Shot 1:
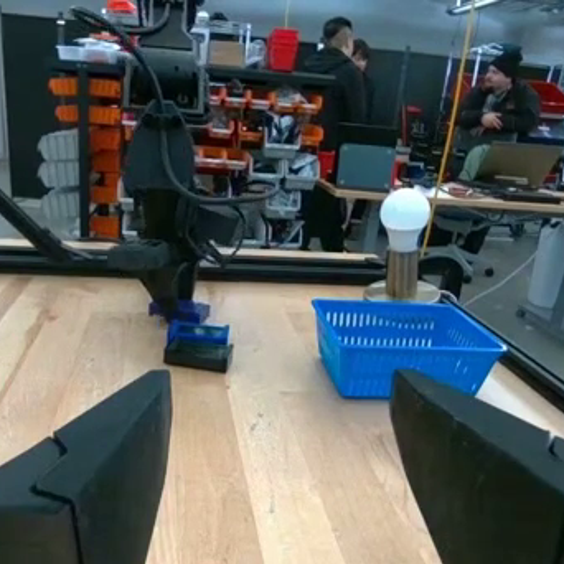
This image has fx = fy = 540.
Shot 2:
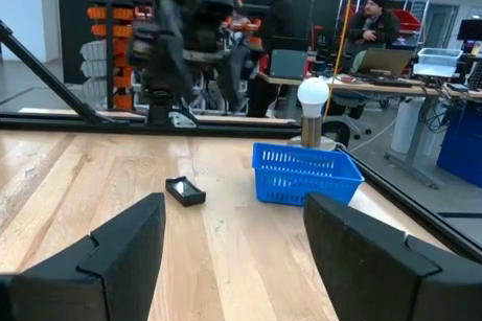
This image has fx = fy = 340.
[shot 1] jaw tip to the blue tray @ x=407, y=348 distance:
37.8 centimetres.
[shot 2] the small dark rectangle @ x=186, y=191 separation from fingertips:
37.3 centimetres.
